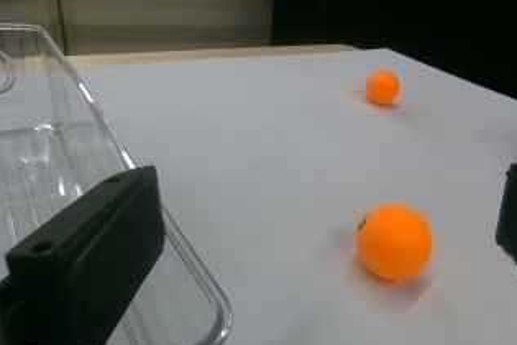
How wide must the gripper open to fit around the orange ping-pong ball seen at (394, 234) (centimeters)? Round it. Say it as you would aloud. -> Four centimetres.
How far away does the orange ping-pong ball seen at (394, 234) sit from the point where this was shot (centimeters)? Round it. Say it as you would aloud. -> Eighteen centimetres.
